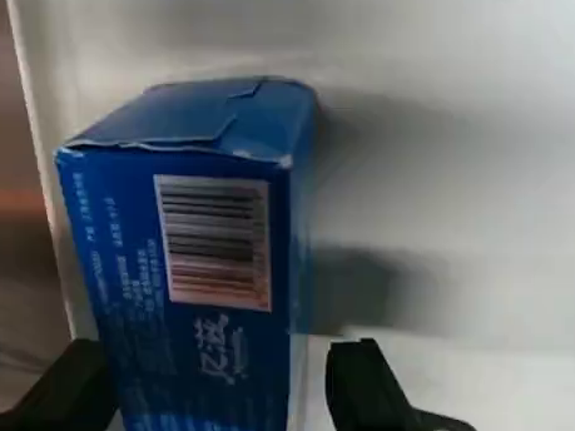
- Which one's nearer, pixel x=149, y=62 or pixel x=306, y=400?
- Pixel x=149, y=62 is nearer the lens.
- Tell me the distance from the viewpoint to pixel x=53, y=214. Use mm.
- I'd say 181 mm.
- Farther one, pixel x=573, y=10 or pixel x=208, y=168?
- I'd go with pixel x=573, y=10.
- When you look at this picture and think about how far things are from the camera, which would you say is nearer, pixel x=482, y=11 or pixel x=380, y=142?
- Pixel x=482, y=11.
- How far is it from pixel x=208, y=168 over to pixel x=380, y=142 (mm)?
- Around 72 mm.
